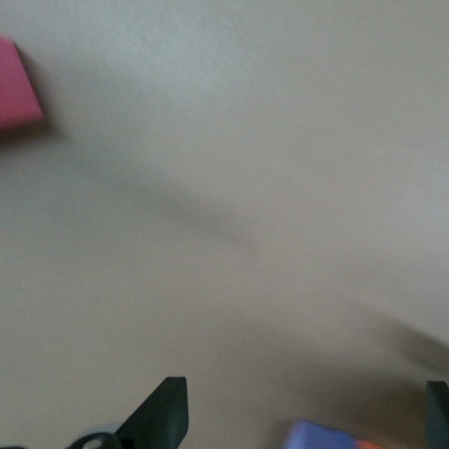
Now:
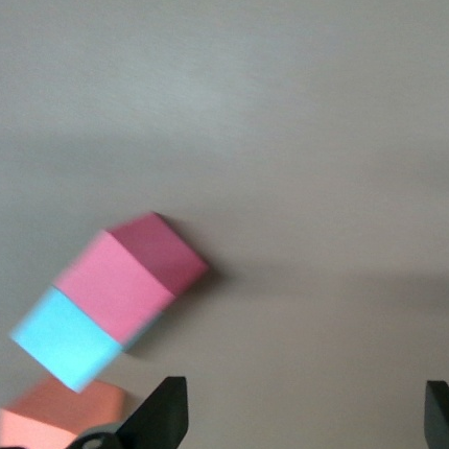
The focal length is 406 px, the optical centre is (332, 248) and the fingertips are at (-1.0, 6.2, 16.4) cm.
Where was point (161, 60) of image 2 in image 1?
out of view
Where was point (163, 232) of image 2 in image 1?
[13, 63]
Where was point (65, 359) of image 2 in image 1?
out of view
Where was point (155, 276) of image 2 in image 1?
out of view
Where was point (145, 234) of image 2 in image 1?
out of view
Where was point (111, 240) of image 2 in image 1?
out of view
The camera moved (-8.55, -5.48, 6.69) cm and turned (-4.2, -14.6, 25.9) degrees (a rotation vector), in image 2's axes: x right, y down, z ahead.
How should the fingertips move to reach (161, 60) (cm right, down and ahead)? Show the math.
Same point in image 1: out of view, so can't triangulate
Depth ≈ 28.2 cm
Right of the camera ≈ -12.0 cm
Down from the camera ≈ -13.3 cm
From the fingertips = (right, down, depth) − fingertips = (-12.0, -13.3, 28.2) − (-1.0, 6.2, 16.4) = (-11.0, -19.5, 11.8) cm
Between the fingers? no
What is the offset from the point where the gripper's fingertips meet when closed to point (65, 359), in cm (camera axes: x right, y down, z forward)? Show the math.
Same point in image 1: out of view, so can't triangulate
Depth ≈ 29.2 cm
Right of the camera ≈ -19.4 cm
Down from the camera ≈ 8.1 cm
From the fingertips = (right, down, depth) − fingertips = (-19.4, 8.1, 29.2) − (-1.0, 6.2, 16.4) = (-18.4, 1.9, 12.8) cm
Between the fingers? no
